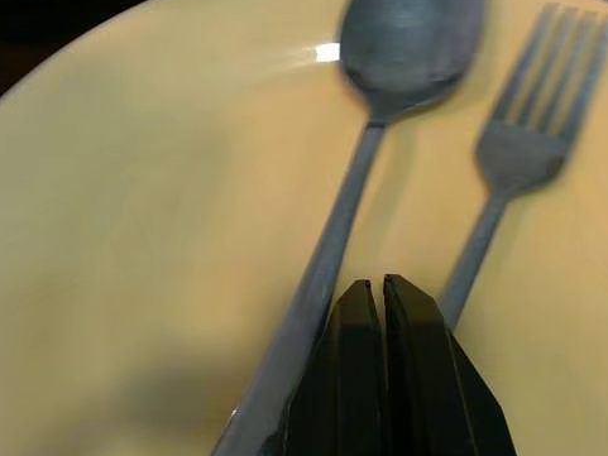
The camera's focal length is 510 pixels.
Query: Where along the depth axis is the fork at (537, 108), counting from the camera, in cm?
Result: 11.6 centimeters.
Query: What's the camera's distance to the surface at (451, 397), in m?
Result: 0.071 meters.
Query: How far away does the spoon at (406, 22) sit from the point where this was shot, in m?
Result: 0.118 meters.
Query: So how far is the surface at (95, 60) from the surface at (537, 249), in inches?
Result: 4.6 inches.
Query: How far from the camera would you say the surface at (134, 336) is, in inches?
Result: 4.3 inches.
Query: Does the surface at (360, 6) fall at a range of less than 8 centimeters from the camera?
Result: Nope.
